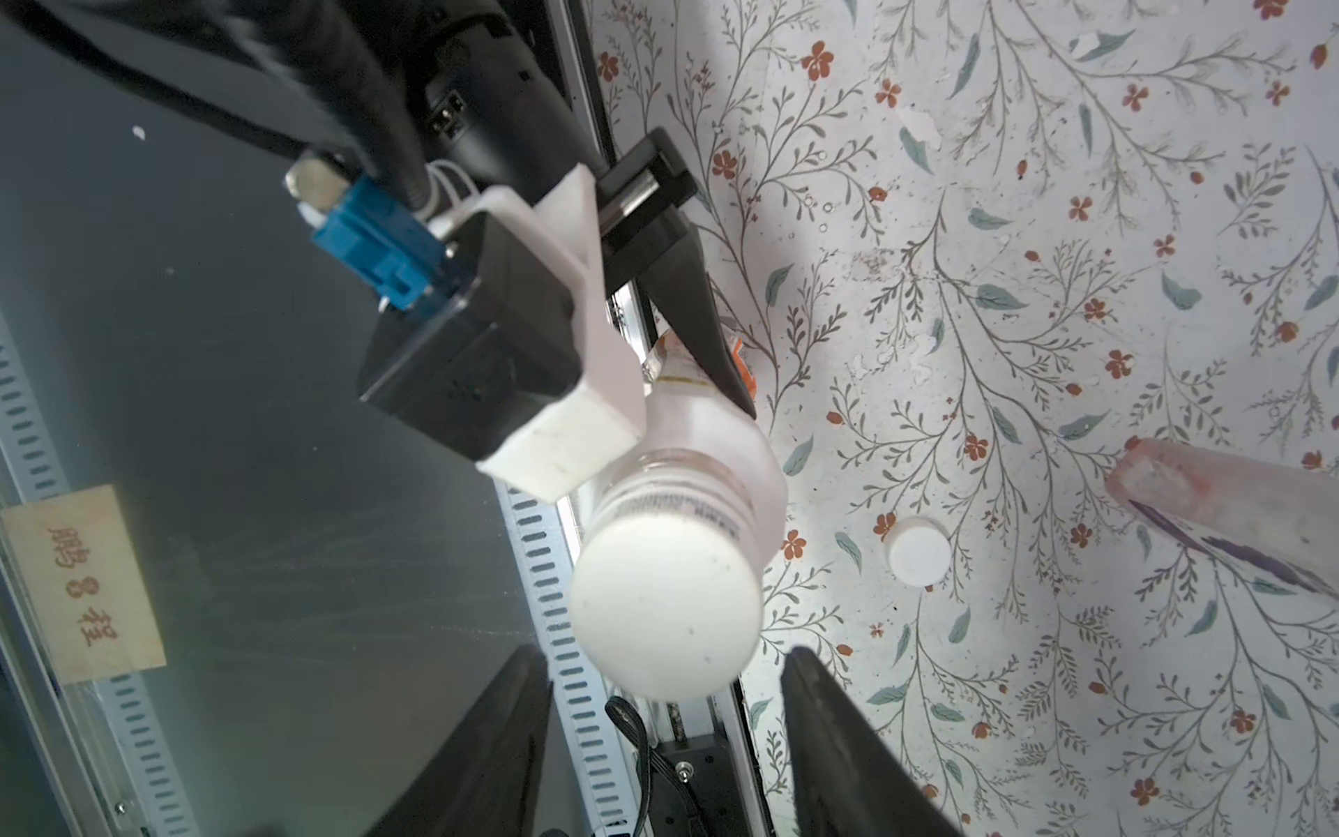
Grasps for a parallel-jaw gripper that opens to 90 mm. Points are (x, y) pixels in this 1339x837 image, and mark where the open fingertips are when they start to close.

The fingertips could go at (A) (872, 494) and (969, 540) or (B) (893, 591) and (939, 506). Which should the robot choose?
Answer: B

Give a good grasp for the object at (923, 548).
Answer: [[882, 584], [949, 516]]

